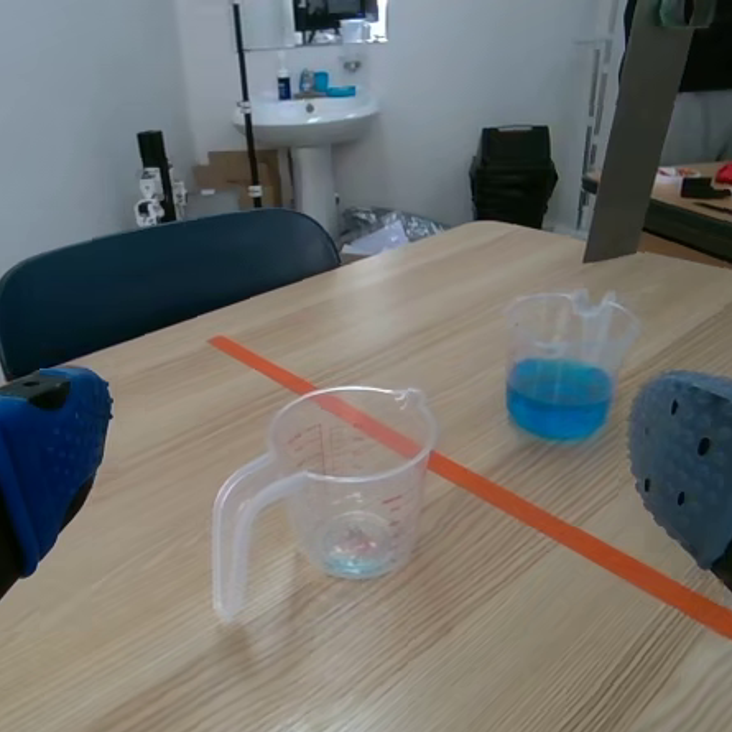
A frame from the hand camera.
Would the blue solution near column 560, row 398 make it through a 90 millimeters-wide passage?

yes

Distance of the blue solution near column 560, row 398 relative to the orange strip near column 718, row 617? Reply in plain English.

They're about 176 millimeters apart.

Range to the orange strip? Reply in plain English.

Approximately 340 millimeters.

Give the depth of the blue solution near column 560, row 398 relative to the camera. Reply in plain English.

That's 466 millimeters.

